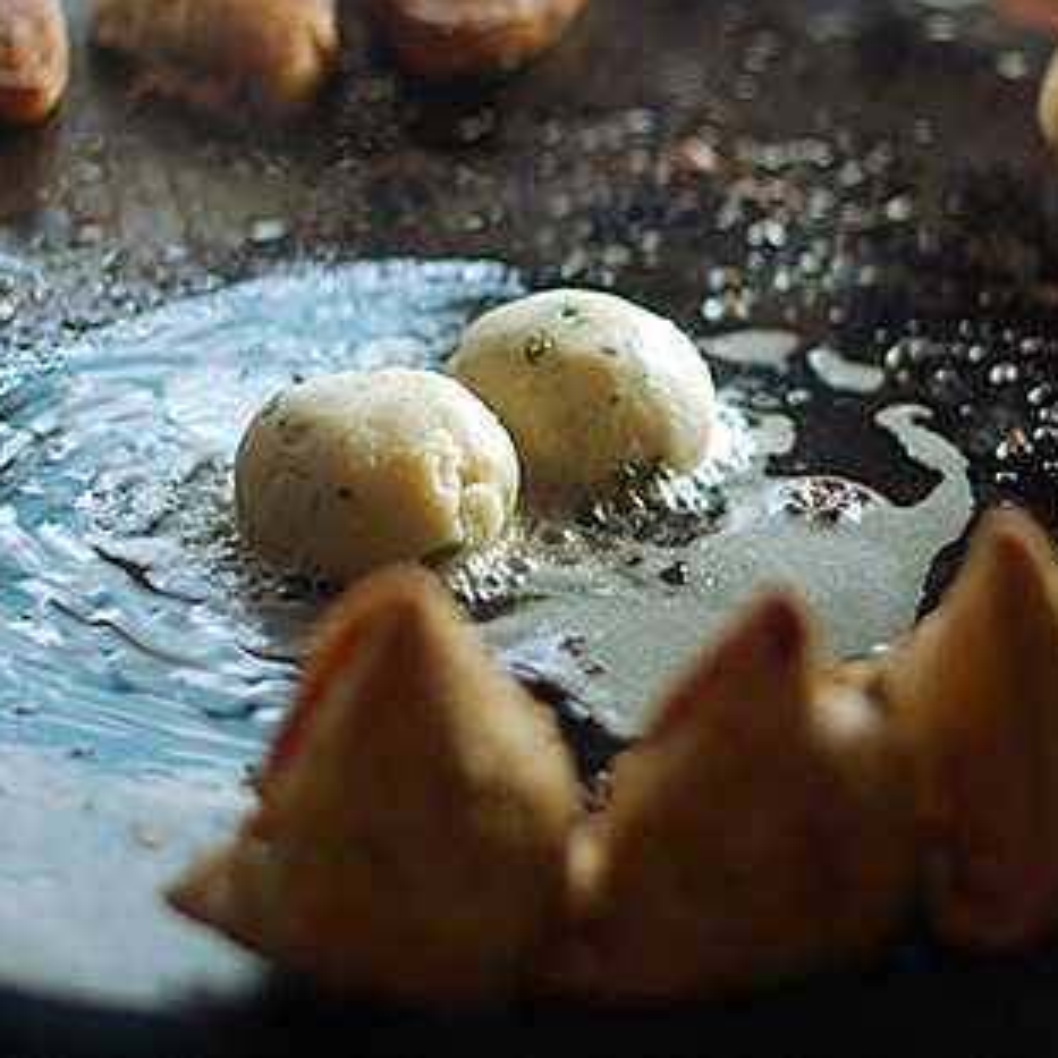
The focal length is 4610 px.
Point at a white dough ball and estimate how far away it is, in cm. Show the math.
Position in the image: (372, 474)
Opposite edges: (236, 484), (515, 460)
Apparent size = √((515 - 236)² + (484 - 460)²) = 280 px
True size ≈ 6.0 cm
Depth = focal length · true size / apparent size = 4610 · 6.0 / 280 = 98.8 cm
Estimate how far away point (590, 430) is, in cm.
102.3
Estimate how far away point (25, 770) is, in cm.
90.7
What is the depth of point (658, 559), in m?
1.000
